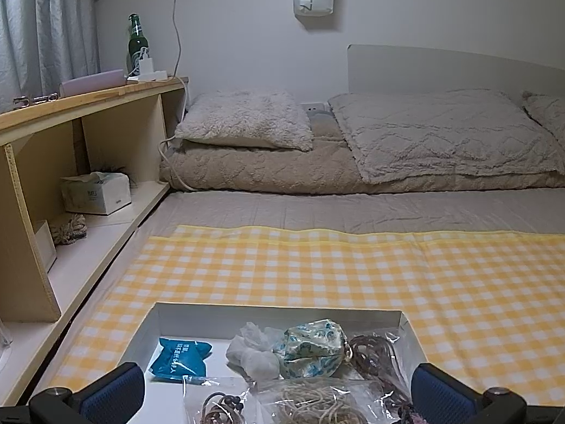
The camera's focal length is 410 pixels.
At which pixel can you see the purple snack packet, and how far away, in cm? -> I don't see any purple snack packet in this image.
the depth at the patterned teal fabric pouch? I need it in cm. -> Maybe 42.7 cm.
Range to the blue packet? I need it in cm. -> Close to 44.7 cm.
